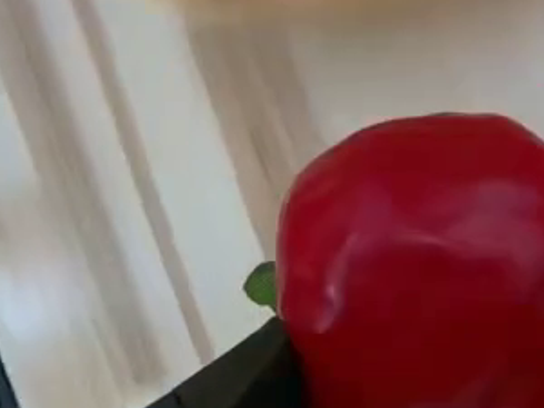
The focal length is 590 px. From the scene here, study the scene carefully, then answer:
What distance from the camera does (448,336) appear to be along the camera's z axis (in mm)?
82

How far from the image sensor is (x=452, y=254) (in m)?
0.081

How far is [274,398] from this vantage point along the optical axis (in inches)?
3.23

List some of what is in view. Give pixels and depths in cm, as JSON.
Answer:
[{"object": "red tomato", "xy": [445, 292], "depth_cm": 8.1}]

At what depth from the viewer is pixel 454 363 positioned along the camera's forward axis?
0.270ft

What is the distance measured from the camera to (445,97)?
205mm

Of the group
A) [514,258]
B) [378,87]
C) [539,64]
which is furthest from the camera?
[378,87]

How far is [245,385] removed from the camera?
7.6 centimetres

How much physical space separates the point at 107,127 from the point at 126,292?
0.069m

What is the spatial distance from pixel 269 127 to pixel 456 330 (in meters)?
0.162

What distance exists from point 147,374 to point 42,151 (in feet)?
0.345

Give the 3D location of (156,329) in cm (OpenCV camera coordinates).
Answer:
(-4.7, 5.3, 26.2)

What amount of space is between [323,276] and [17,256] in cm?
23.3

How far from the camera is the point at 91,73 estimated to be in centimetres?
26.5

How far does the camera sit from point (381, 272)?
8.4cm

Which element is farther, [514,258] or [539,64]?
[539,64]

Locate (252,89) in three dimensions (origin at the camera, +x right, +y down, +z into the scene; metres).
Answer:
(-0.006, -0.043, 0.236)

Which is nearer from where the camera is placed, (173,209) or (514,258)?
(514,258)
